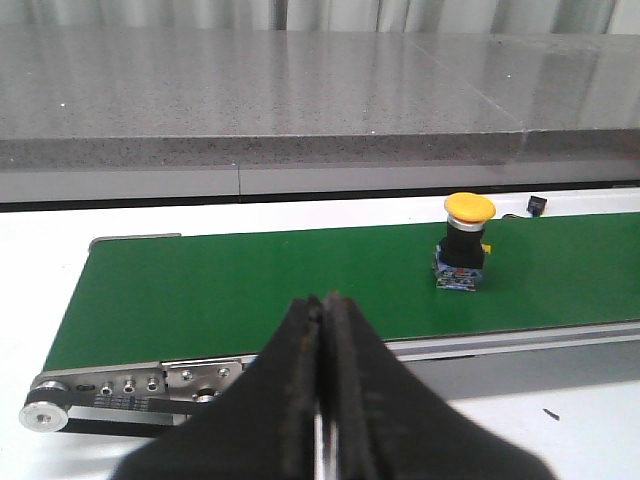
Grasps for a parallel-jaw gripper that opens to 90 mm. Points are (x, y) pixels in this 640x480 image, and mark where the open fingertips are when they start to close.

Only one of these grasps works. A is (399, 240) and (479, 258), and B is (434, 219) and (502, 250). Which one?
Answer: B

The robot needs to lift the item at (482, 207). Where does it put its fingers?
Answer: [[425, 228], [502, 244]]

